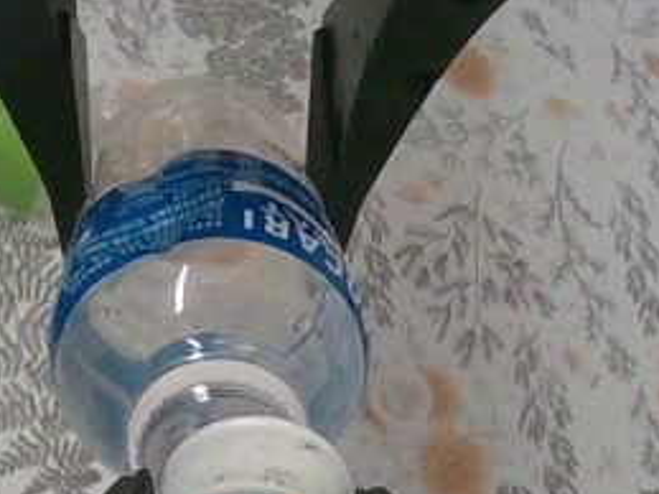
Question: Camera distance of the spot at x=583, y=75 (centimetres)?
Answer: 69.2 cm or so.

Question: Work out how far the spot at x=517, y=469 is from the camera's viewpoint. Answer in centimetres.
Answer: It's roughly 52.8 cm from the lens.

Question: Say how much deeper the spot at x=540, y=14 sits than the spot at x=304, y=225. Answer in centimetres.
Answer: 50.7 cm farther.

Question: Say how far the spot at x=583, y=75 is from the spot at x=382, y=462. Answer in centimetres.
Answer: Straight line: 32.6 cm.

